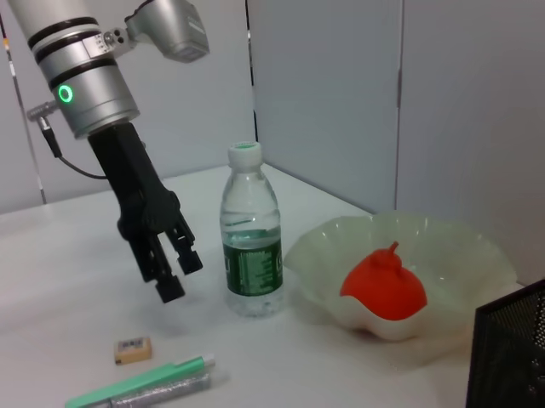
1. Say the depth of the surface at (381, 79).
roughly 67.9 cm
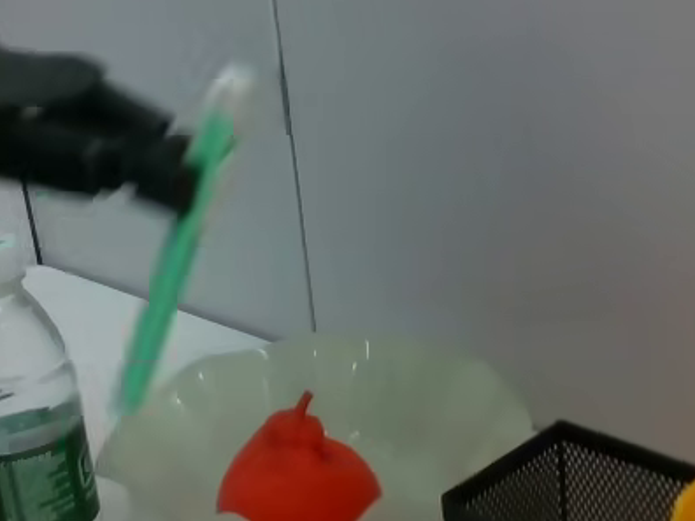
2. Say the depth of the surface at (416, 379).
roughly 62.2 cm
